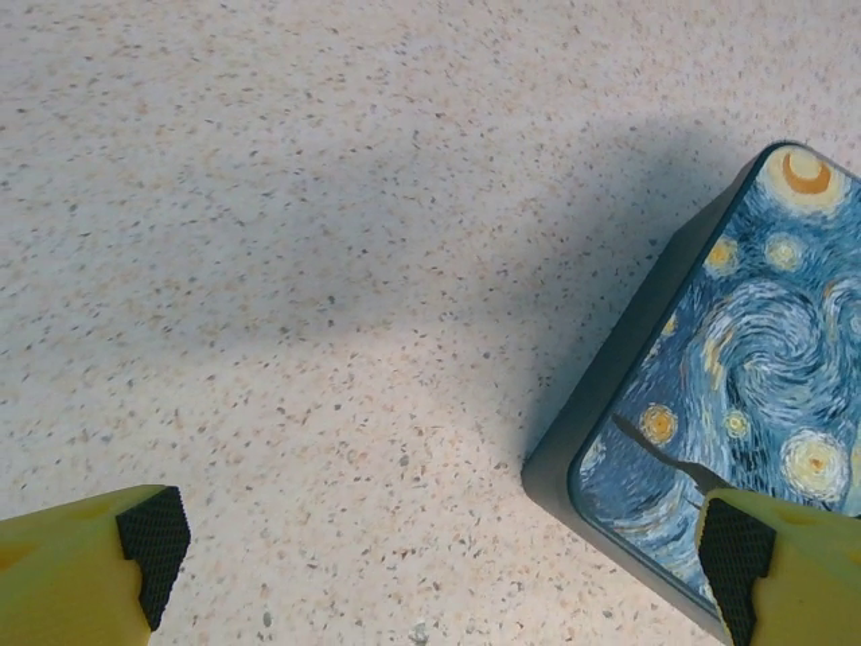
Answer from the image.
fingertip-to-tin at (727, 389) lateral offset (inches; count right as positive): +3.9
end effector approach offset of the tin at (727, 389) (inches): 3.3
